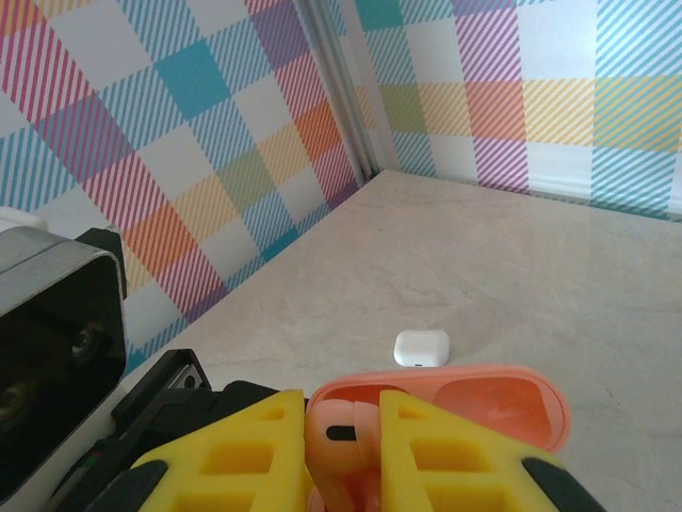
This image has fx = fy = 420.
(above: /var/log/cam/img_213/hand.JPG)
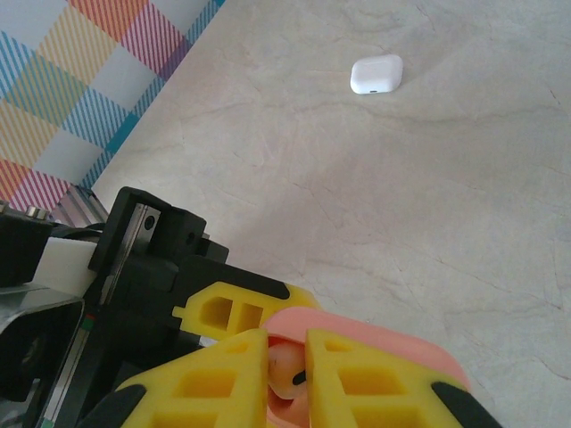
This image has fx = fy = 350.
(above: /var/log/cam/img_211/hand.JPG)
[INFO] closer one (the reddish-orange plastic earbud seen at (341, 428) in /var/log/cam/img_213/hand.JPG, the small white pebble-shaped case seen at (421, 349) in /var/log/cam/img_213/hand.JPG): reddish-orange plastic earbud
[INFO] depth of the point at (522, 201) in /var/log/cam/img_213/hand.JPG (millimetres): 616
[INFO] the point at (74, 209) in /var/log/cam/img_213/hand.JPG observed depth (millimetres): 561
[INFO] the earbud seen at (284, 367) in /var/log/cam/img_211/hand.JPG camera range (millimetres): 99
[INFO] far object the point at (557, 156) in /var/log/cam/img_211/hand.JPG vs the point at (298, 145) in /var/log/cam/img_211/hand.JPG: point at (298, 145) in /var/log/cam/img_211/hand.JPG
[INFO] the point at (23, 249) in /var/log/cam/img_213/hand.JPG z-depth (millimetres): 82
